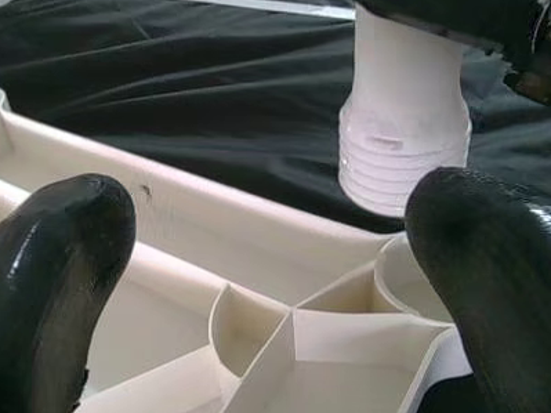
### Could you estimate how far the spot at pixel column 332, row 290 is from the camera?
approx. 211 mm

### i need the depth for the spot at pixel column 260, row 220
approx. 260 mm

### Please give distance of the spot at pixel column 388, row 13 from the spot at pixel column 332, row 290.
approx. 104 mm

### please estimate depth for the spot at pixel column 307, row 254
approx. 252 mm

### What's the distance between the spot at pixel column 307, row 254 and the spot at pixel column 260, row 220?
approx. 27 mm

### Now find how far the spot at pixel column 457, row 285 is from the spot at pixel column 347, row 228.
approx. 146 mm

